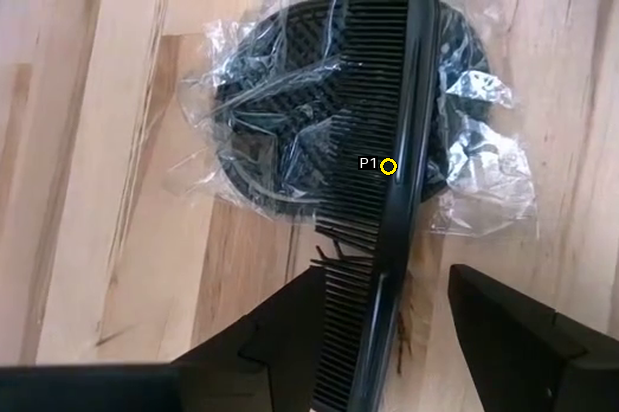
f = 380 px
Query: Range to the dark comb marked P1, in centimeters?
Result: 10.8
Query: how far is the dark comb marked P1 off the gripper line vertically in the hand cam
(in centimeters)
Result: up 3.0
